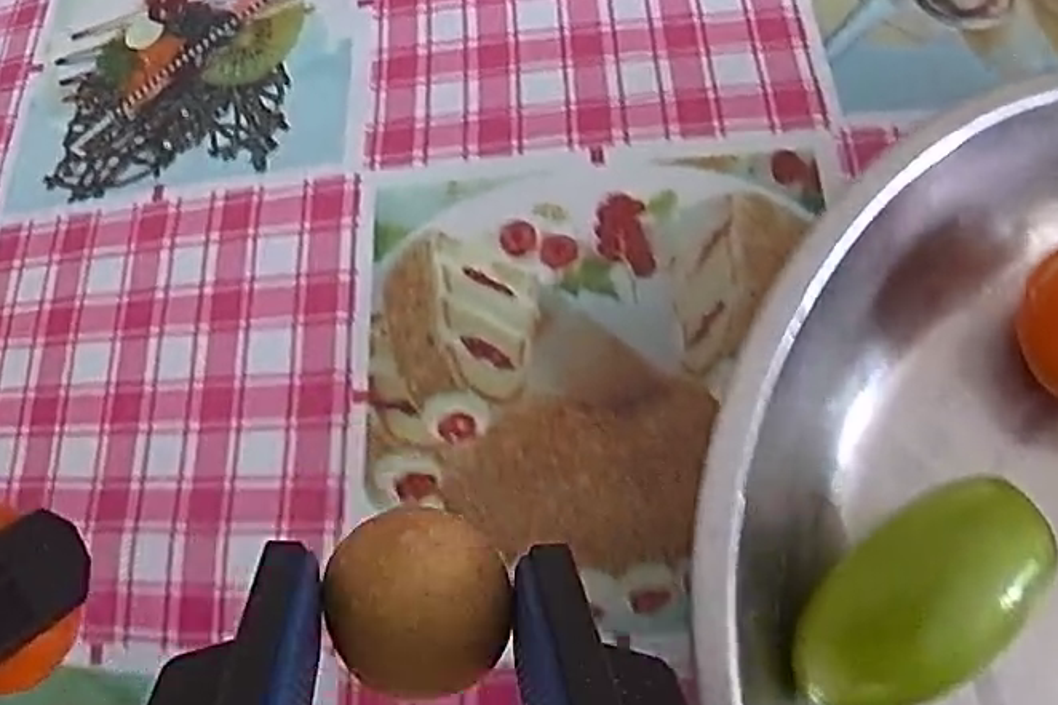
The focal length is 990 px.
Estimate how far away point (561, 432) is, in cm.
21.7
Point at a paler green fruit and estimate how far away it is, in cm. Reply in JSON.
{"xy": [942, 587], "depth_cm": 15.2}
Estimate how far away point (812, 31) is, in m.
0.246
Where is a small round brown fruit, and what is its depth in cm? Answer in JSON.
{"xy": [417, 587], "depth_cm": 11.9}
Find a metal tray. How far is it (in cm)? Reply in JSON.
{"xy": [879, 379], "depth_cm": 19.7}
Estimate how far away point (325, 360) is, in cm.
24.0
